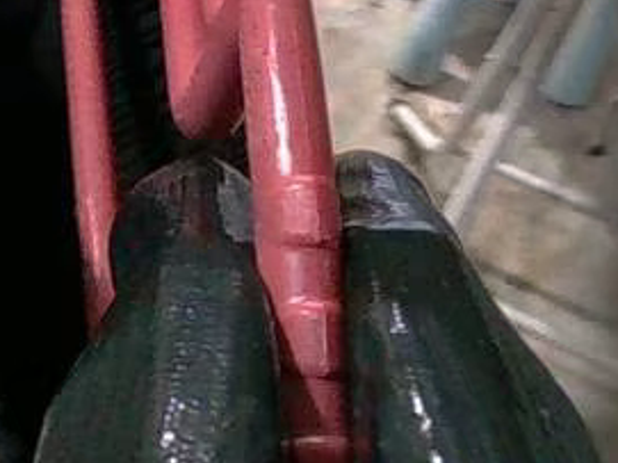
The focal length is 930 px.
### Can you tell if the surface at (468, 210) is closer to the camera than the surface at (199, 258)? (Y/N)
N

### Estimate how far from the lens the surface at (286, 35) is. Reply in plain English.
That's 7.5 centimetres.

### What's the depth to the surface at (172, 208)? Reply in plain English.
Estimated at 7.5 centimetres.

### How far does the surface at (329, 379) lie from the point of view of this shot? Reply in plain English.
Its depth is about 6.6 centimetres.

